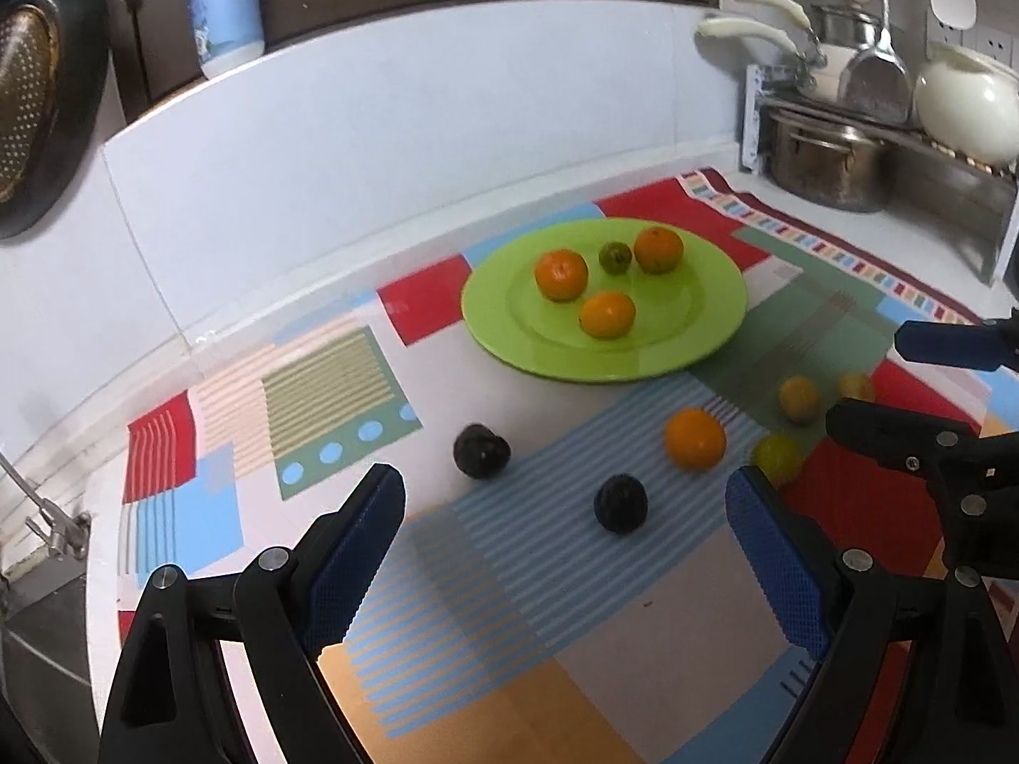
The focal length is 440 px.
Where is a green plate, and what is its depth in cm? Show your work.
Position in the image: (690, 311)
Edge pixels: (462, 300), (746, 300)
Span in the image = 746 - 462 = 284 px
Actual span: about 21.4 cm
Distance = focal length * actual span / span in the image = 440 * 21.4 / 284 = 33.2 cm
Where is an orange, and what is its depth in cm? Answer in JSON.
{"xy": [695, 437], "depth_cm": 20.7}
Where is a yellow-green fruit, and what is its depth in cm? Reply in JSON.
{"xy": [777, 456], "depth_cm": 19.5}
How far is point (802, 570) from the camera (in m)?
0.064
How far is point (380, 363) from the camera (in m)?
0.308
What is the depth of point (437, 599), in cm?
17.6
